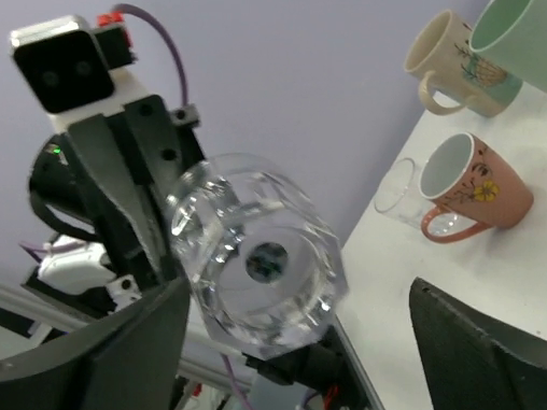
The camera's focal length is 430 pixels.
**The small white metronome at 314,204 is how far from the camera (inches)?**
No small white metronome in view, so I can't say.

